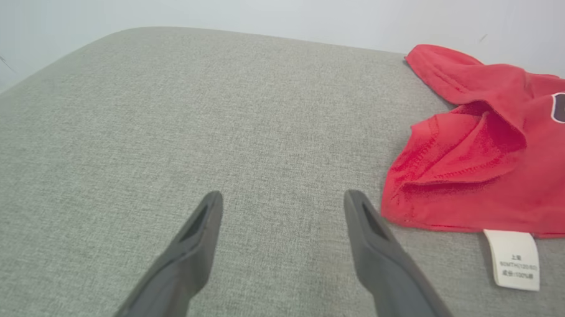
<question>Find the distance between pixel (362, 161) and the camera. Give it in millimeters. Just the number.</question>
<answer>213</answer>
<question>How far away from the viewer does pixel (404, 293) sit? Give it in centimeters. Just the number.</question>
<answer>6.7</answer>
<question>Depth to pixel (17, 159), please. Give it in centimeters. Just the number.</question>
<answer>20.4</answer>
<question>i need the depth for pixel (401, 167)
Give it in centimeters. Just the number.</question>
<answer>18.9</answer>
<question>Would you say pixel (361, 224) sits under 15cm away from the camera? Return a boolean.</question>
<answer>true</answer>
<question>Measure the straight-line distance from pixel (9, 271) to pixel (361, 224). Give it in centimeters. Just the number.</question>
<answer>18.1</answer>
